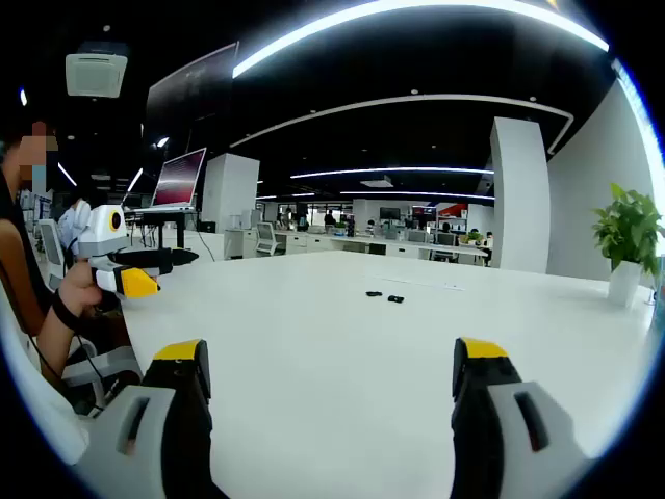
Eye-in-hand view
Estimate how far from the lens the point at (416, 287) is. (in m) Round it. The depth is 0.53 meters.
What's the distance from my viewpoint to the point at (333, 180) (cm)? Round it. Around 510 centimeters.
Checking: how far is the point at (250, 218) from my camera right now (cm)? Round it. Around 421 centimeters.
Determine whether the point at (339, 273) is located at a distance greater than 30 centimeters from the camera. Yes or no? Yes.
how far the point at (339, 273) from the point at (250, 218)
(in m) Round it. Roughly 4.00 meters in a straight line.
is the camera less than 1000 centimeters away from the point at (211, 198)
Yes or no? Yes.
